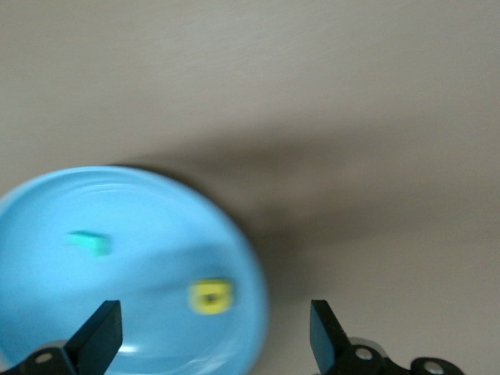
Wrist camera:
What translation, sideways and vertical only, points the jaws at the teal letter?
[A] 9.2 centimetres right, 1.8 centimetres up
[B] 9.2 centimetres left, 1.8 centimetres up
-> [B]
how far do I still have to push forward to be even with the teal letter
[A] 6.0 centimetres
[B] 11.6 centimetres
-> [A]
